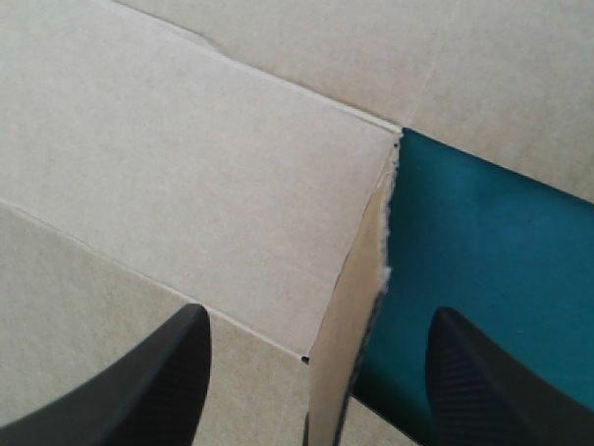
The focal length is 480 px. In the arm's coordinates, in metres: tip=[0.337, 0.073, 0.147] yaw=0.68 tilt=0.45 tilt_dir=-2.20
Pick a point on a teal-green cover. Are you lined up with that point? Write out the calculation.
Teal-green cover: at (491, 226)
Where the gripper would land: (395, 226)
Offset right in the picture ≈ 0.032 m
Offset up in the picture ≈ 0.008 m
Picture right, in the arm's axes = (cos(yaw), sin(yaw)) = (cos(0.68), sin(0.68)) = (0.778, 0.629)
Picture up, in the arm's axes = (-sin(yaw), cos(yaw)) = (-0.629, 0.778)
Move = offset right × picture right + offset up × picture up = 0.032 × (0.778, 0.629) + 0.008 × (-0.629, 0.778) = (0.020, 0.026) m
Goal = tip + move = (0.337, 0.073) + (0.020, 0.026) = (0.357, 0.099) m
Length of the move = √(0.020² + 0.026²) = 0.033 m
Lined up (within 0.02 m)? 0.033 ≥ 0.02, so no
